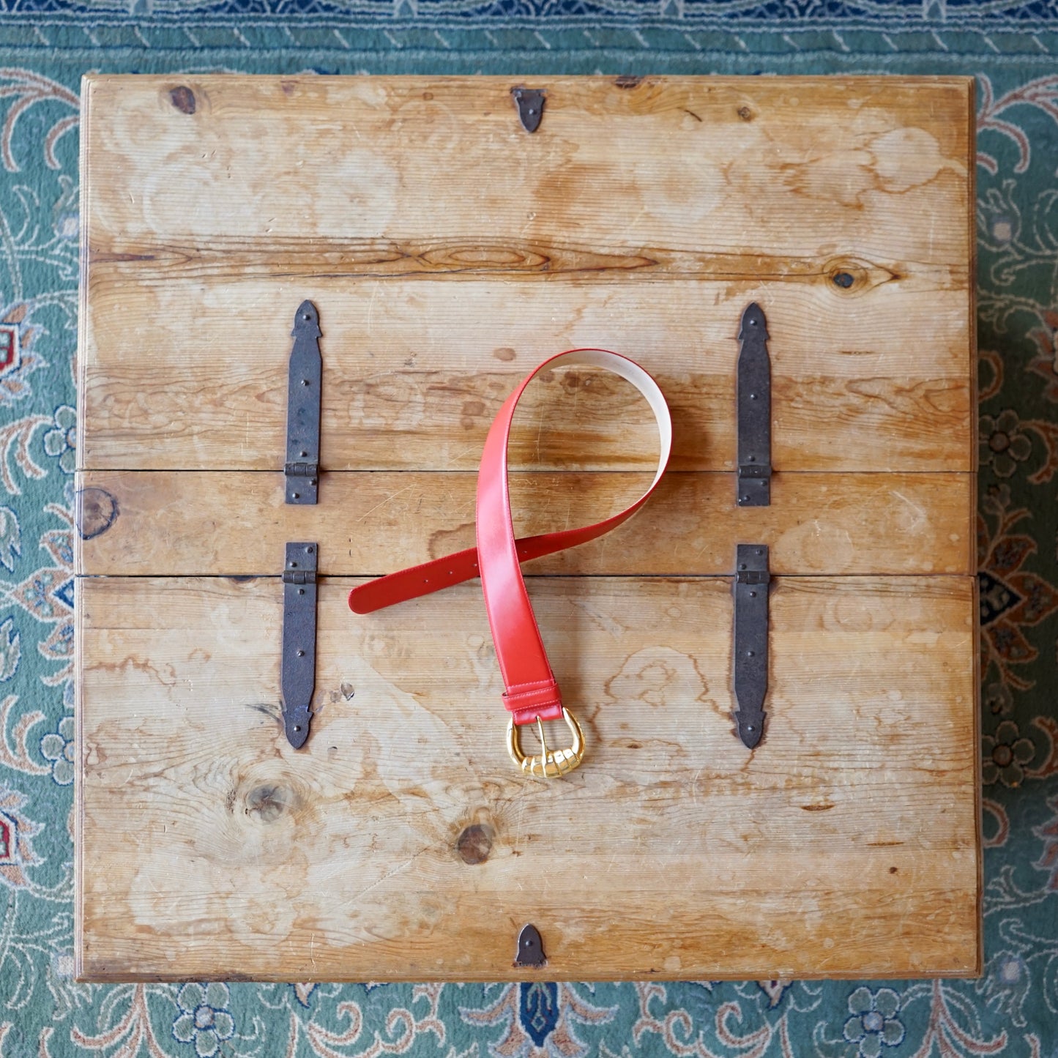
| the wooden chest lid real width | 894 millimeters |
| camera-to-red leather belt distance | 1138 millimeters |
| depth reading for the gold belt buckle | 1175 millimeters |
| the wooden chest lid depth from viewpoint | 1201 millimeters |
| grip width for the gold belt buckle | 74 millimeters |
